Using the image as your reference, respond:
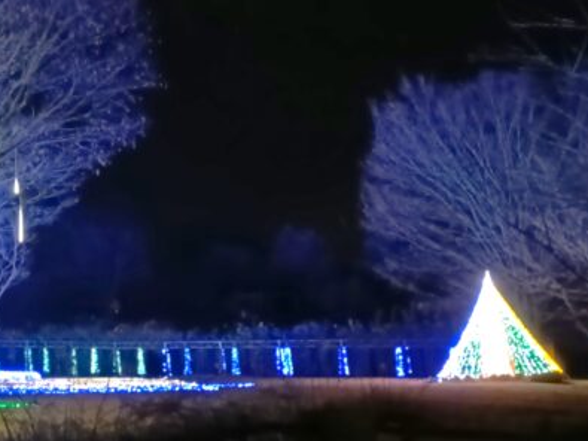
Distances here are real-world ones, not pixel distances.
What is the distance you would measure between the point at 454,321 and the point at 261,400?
24.7 meters

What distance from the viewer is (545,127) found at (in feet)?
106

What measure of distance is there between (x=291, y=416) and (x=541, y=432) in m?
2.78

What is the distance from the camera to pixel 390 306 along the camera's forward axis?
52504mm

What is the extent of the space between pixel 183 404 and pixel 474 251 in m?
25.8

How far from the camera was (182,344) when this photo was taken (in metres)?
44.7

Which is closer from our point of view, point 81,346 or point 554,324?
point 554,324

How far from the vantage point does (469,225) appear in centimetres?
4060

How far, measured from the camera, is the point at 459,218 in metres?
41.4

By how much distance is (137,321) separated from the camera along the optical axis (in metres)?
60.8

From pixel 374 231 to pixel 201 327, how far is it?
14.6 m

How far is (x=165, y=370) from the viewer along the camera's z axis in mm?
44578

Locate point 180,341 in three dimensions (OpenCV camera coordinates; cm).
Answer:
(-369, 397, 4513)

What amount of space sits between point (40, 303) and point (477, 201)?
3008 centimetres

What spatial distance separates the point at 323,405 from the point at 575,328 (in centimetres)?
2218

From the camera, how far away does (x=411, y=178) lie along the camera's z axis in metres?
43.7

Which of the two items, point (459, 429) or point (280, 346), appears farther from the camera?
point (280, 346)

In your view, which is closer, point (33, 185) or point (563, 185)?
point (563, 185)

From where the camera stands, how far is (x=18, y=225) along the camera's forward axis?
35.4 metres

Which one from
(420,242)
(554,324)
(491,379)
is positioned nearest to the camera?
(491,379)

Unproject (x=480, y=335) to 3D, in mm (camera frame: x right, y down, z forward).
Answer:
(4116, 2570, 31881)

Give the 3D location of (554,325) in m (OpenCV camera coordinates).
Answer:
(6.48, 2.62, 36.05)

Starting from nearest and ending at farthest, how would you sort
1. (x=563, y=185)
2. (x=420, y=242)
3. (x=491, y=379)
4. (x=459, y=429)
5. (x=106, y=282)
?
(x=459, y=429) < (x=563, y=185) < (x=491, y=379) < (x=420, y=242) < (x=106, y=282)
